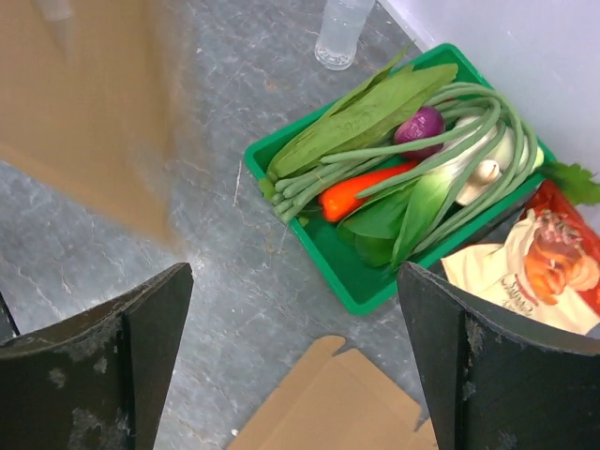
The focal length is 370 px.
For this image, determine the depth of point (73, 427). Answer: approximately 0.073 m
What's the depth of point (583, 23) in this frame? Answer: approximately 0.440 m
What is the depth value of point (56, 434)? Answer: approximately 0.069 m
